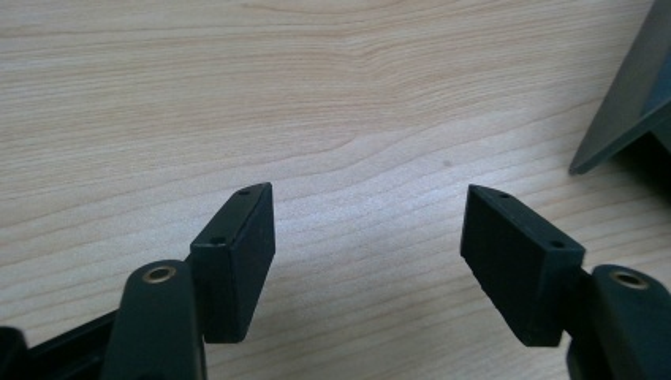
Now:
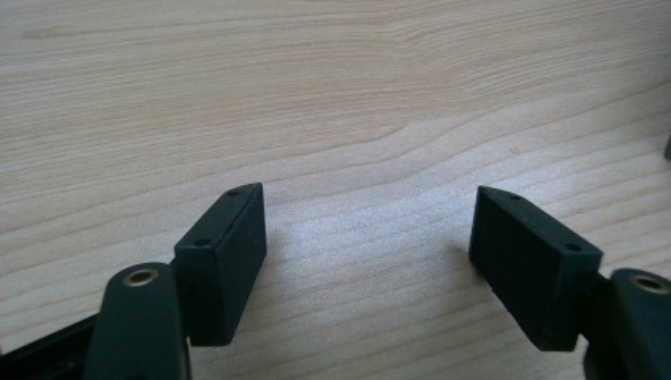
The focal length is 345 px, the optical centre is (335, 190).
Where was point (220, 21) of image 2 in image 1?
[188, 28]
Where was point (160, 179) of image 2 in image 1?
[131, 184]
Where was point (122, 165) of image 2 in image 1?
[96, 169]
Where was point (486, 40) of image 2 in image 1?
[434, 57]
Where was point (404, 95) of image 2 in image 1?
[355, 109]
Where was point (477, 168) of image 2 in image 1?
[413, 179]
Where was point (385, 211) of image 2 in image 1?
[331, 216]
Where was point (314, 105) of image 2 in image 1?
[274, 116]
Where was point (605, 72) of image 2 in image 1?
[532, 92]
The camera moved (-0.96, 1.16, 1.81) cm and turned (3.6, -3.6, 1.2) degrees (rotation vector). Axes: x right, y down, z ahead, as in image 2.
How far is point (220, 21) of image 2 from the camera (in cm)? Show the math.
Match in image 1: (188, 28)
Lens distortion: small
Without the rotation = (188, 28) rotated by (-3.6, 3.6, -1.2) degrees = (213, 60)
Shift in y = 60 - 21 = 39 px
Pixels from centre = 60 - 190 = -130 px
Depth = (focal length · move down - pixels from centre · move ahead) / shift = (345 · 1.16 - (-130) · 1.81) / 39 = (400.2 - (-235.3)) / 39 = 635.5 / 39 = 16.3 cm
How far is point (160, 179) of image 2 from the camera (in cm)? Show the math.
Match in image 1: (131, 184)
Lens distortion: small
Without the rotation = (131, 184) rotated by (-3.6, 3.6, -1.2) degrees = (159, 209)
Shift in y = 209 - 179 = 30 px
Pixels from centre = 209 - 190 = 19 px
Depth = (focal length · move down - pixels from centre · move ahead) / shift = (345 · 1.16 - 19 · 1.81) / 30 = (400.2 - 34.39) / 30 = 365.81 / 30 = 12.2 cm
